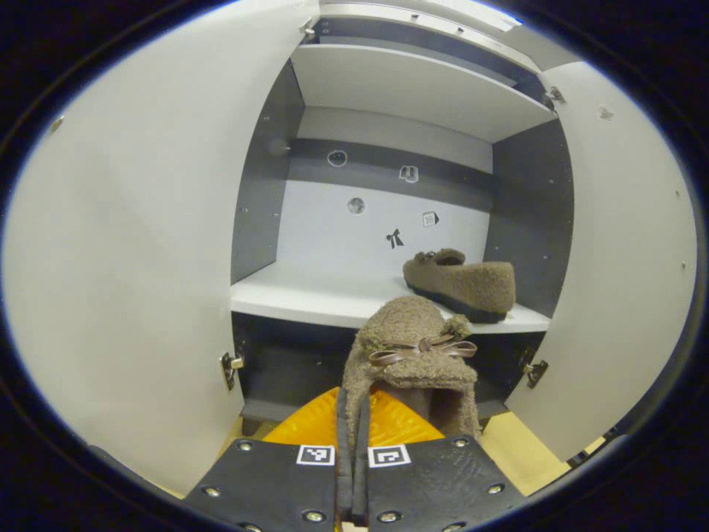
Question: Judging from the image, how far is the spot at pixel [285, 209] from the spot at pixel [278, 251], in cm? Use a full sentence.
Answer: A straight line from the spot at pixel [285, 209] to the spot at pixel [278, 251] would be 10.2 centimetres long.

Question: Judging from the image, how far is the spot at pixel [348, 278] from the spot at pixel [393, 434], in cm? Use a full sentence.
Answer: A straight line from the spot at pixel [348, 278] to the spot at pixel [393, 434] would be 38.8 centimetres long.

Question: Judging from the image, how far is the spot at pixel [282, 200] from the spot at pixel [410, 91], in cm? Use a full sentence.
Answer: A straight line from the spot at pixel [282, 200] to the spot at pixel [410, 91] would be 38.9 centimetres long.

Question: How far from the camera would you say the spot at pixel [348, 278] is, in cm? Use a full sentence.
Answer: The estimated depth of the spot at pixel [348, 278] from the camera is 45.9 centimetres.

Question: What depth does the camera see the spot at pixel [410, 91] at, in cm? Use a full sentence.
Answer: The spot at pixel [410, 91] sits 35.9 centimetres from the camera.

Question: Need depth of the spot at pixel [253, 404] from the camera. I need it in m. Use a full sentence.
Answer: The distance between the lens and the spot at pixel [253, 404] is 0.306 metres.

